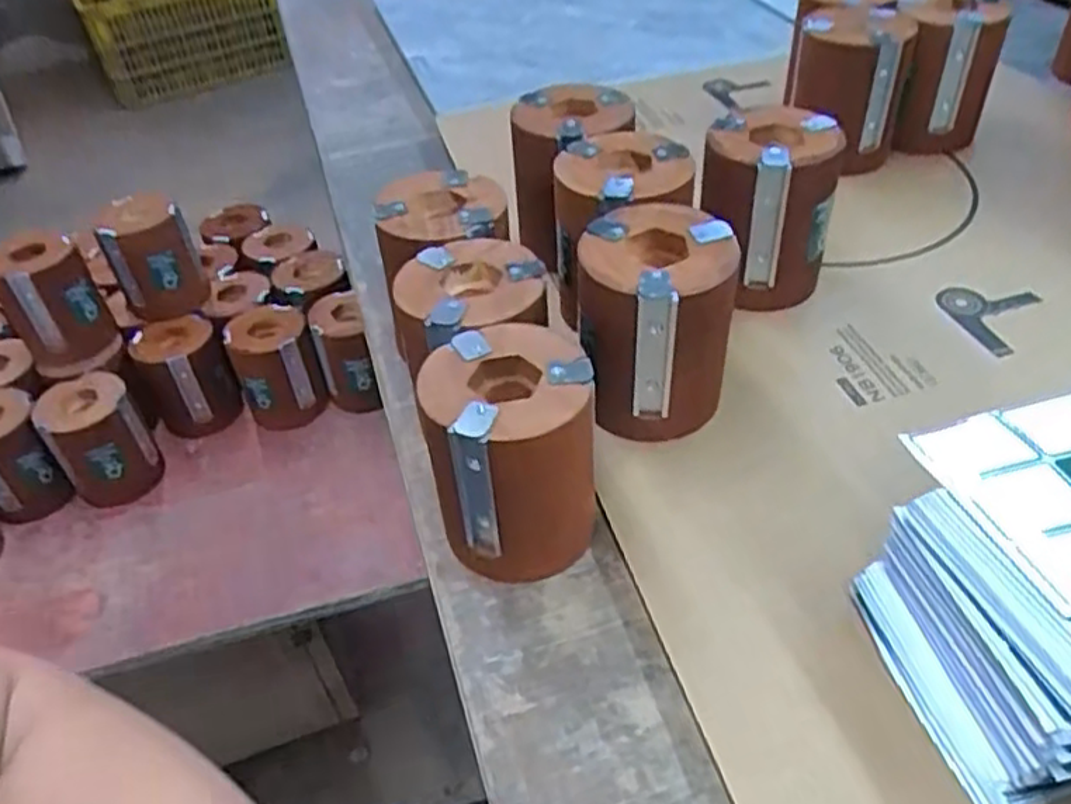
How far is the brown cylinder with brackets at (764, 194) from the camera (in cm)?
52.3
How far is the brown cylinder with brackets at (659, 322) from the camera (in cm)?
45.4
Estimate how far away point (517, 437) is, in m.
0.364
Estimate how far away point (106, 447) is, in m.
0.735
